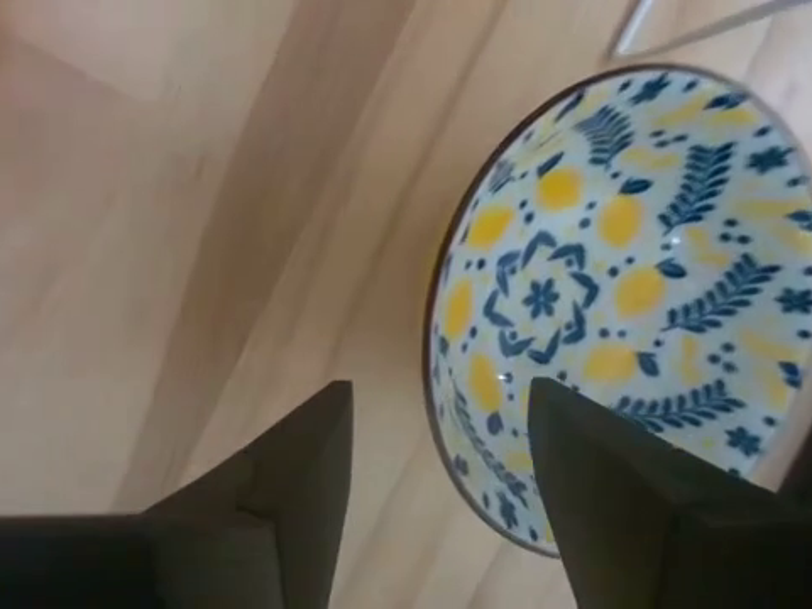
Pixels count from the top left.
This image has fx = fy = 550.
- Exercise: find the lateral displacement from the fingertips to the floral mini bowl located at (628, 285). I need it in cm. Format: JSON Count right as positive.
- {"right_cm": 6.4}
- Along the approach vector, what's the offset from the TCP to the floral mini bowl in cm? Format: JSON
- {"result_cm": 7.0}
